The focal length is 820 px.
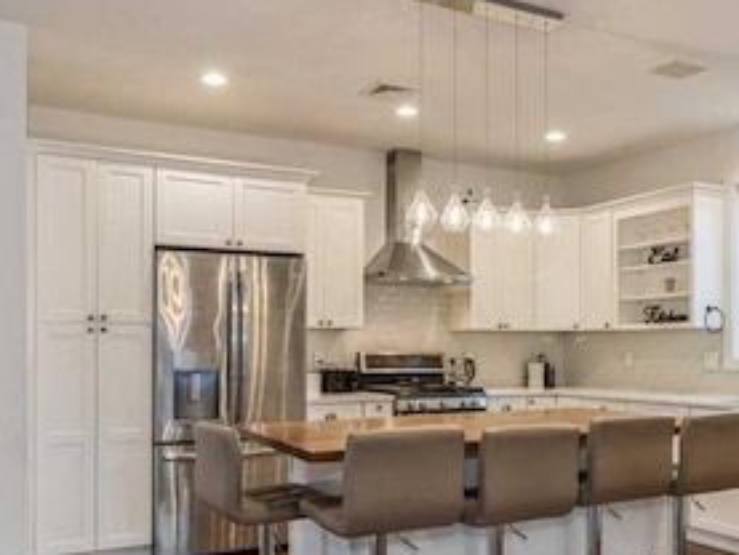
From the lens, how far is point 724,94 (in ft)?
16.6

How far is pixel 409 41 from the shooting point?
4276 mm

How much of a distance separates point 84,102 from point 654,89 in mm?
3531

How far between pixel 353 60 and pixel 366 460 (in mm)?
2562

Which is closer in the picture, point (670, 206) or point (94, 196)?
point (94, 196)

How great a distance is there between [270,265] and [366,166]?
1.62m

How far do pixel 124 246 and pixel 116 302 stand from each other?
1.11ft

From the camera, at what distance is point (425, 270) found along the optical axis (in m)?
5.52

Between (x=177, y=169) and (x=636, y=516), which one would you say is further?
(x=177, y=169)

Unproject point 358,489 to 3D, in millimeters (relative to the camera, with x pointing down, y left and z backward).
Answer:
(693, 32, -2634)

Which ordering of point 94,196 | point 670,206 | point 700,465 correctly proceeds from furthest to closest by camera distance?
1. point 670,206
2. point 94,196
3. point 700,465

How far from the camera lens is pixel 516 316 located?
22.1ft

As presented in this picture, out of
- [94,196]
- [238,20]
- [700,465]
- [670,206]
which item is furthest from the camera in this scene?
[670,206]

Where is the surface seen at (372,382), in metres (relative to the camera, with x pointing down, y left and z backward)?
(0.80, -0.03, -6.15)

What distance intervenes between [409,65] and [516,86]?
0.76 metres

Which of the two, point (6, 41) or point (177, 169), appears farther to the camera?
point (177, 169)

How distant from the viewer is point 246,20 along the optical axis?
4.00 meters

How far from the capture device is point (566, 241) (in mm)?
6743

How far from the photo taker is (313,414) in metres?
5.50

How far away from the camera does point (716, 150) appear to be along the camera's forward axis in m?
6.00

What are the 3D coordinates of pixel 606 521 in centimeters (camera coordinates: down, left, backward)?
(112, -109, -366)

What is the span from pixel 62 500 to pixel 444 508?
2802 mm

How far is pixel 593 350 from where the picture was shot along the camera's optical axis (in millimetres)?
7015
